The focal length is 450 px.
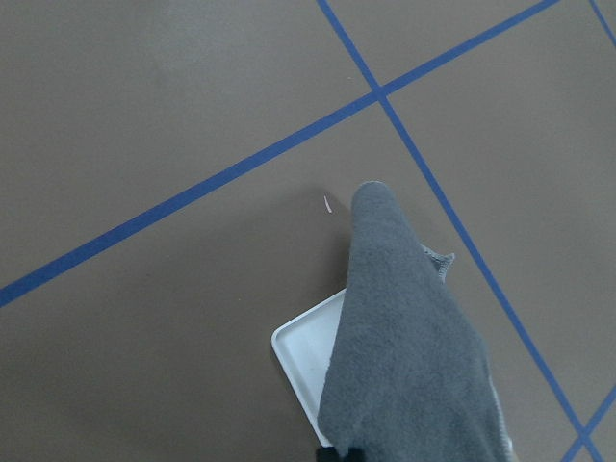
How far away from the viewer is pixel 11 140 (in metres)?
0.297

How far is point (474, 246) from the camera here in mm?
437

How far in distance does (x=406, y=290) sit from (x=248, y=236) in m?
0.141

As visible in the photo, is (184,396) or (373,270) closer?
(373,270)

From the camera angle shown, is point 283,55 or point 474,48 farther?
point 474,48

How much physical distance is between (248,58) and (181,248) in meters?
0.171

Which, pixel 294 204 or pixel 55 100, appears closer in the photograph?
pixel 55 100

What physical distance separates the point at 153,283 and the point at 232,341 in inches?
2.79

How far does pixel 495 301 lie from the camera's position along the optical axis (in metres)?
0.435

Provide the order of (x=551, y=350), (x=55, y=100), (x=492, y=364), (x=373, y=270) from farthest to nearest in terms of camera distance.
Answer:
(x=551, y=350), (x=492, y=364), (x=55, y=100), (x=373, y=270)

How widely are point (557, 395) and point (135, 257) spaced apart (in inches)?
16.52

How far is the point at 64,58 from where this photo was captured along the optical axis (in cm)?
31.8

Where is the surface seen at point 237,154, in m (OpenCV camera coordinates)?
(-0.057, -0.063, 0.357)

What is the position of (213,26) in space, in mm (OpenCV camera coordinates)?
(-78, -170, 368)

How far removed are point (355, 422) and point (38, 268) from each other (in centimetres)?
23.0

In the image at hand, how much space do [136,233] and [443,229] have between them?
27.2 cm

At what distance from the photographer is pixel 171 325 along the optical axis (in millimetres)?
316

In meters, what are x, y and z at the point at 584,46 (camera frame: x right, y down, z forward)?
(0.351, -0.238, 0.566)

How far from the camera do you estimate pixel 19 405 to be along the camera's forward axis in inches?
10.77

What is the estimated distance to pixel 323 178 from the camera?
1.259ft

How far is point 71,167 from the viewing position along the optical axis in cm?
30.8

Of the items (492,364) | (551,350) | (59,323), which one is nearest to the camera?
(59,323)

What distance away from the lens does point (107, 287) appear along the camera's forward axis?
0.304 metres
